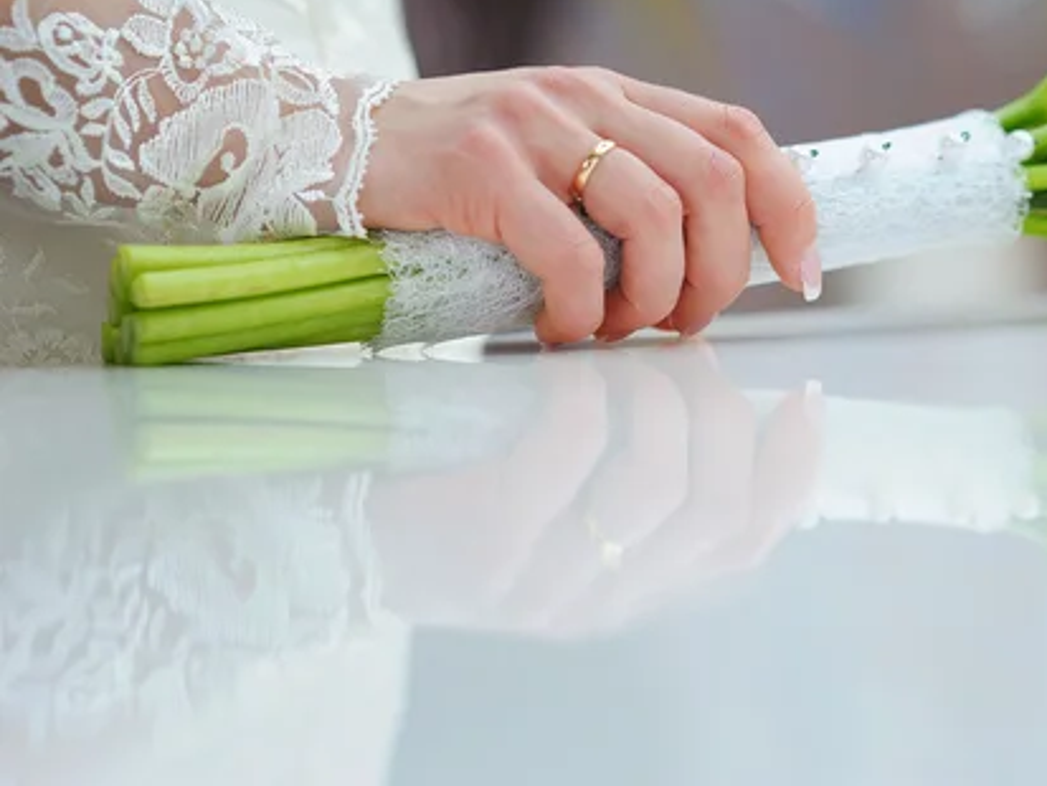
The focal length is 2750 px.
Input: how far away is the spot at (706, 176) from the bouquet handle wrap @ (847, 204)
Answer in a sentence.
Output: In the real scene, the bouquet handle wrap @ (847, 204) and the spot at (706, 176) are separated by 6.6 centimeters, point to point.
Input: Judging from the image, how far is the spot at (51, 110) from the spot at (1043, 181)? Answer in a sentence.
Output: The direct distance between the spot at (51, 110) and the spot at (1043, 181) works out to 27.9 centimeters.
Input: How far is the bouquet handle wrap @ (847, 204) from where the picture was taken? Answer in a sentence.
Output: The camera sees the bouquet handle wrap @ (847, 204) at a depth of 77.5 centimeters.
